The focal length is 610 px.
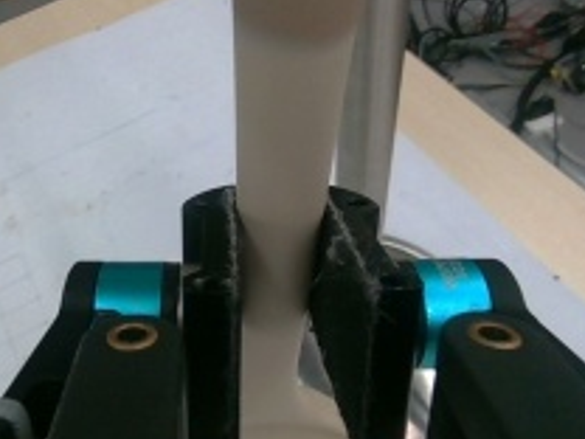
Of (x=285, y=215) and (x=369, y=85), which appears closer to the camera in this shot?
(x=285, y=215)

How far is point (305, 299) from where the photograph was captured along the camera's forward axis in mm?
109

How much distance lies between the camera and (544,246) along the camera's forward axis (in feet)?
1.227

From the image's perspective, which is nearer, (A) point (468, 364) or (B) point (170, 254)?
(A) point (468, 364)

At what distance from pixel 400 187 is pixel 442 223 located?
0.037 metres

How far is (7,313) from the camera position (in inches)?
14.06

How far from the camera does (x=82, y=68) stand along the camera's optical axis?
49.7cm

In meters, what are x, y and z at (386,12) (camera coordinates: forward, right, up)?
(0.173, 0.025, 0.057)

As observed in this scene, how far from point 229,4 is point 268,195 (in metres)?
0.485

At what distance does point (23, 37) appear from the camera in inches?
21.58

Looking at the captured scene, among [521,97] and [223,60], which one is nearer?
[223,60]

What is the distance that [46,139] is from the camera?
44.8 cm

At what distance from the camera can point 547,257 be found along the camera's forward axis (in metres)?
0.369

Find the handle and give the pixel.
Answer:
[291,91]

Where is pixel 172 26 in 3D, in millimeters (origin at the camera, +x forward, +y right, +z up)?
(525, -105, 169)

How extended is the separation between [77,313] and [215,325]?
0.060 ft

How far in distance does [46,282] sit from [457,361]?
1.142 feet

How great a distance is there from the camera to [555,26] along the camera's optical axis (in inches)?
58.16
